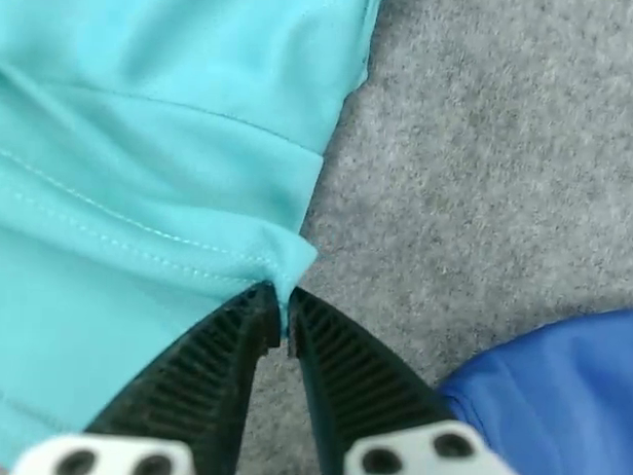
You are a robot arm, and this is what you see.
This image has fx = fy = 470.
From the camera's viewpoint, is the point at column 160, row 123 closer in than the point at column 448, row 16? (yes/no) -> yes
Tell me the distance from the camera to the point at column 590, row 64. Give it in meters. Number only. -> 0.201
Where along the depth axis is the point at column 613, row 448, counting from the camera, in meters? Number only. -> 0.211
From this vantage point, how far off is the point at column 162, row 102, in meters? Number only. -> 0.144
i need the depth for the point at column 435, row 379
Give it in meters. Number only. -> 0.206
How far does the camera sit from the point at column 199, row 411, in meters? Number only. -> 0.086
